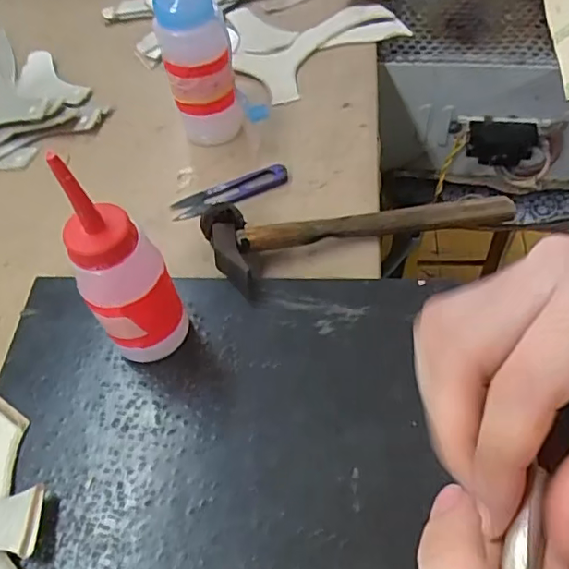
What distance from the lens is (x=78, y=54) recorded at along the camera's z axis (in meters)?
0.613

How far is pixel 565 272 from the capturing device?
0.553 ft

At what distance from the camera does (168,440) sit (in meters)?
0.342

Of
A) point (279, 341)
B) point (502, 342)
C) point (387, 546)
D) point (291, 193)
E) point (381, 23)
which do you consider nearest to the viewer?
point (502, 342)

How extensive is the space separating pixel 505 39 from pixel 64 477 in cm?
59.1

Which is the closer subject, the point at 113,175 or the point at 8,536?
the point at 8,536

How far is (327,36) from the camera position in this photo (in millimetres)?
597

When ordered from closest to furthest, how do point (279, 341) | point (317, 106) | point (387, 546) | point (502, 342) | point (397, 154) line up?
point (502, 342) → point (387, 546) → point (279, 341) → point (317, 106) → point (397, 154)

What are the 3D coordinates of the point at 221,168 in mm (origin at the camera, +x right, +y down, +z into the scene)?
(-56, -103, 508)

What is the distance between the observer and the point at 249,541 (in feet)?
1.012

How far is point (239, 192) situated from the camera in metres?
0.483

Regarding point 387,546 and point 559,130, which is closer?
point 387,546

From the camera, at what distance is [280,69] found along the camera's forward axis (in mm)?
577

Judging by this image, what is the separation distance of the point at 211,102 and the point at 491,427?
39.4 cm

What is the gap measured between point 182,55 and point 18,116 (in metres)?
0.196

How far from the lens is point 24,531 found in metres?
0.304

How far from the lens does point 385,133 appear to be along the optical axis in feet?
2.218

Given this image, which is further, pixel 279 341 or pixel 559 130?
pixel 559 130

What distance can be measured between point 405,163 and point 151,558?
54.9 centimetres

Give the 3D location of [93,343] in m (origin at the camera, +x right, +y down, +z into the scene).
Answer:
(-0.127, 0.039, 0.381)

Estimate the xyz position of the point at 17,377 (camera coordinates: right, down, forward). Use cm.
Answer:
(-17.3, 6.0, 37.2)

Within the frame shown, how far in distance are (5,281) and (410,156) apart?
476mm

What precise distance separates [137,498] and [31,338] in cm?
13.8
